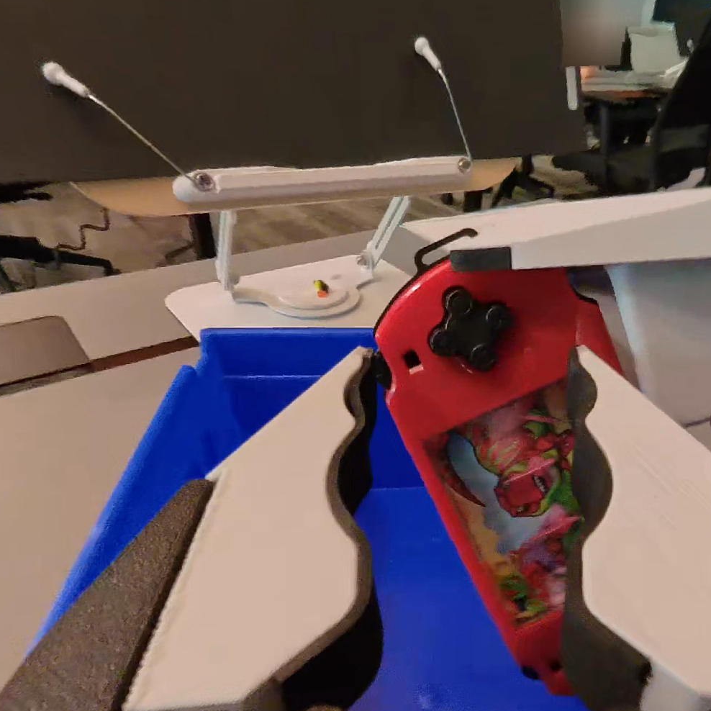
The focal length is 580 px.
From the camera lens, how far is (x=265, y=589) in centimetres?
7.5

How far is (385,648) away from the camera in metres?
0.252

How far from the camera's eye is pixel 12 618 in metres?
0.290

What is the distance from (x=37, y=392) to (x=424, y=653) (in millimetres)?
337

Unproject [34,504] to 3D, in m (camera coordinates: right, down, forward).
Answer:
(-0.168, 0.085, 0.356)

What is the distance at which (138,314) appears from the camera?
56.1 cm

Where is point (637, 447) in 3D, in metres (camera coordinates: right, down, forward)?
(0.049, 0.016, 0.090)

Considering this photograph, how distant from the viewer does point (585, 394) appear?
4.43 inches

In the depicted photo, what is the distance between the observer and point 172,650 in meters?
0.070

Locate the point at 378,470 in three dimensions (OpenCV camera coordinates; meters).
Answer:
(0.018, 0.069, 0.339)

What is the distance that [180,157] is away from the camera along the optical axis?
0.407 meters

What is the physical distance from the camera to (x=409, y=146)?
1.489ft

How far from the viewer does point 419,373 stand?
0.155m
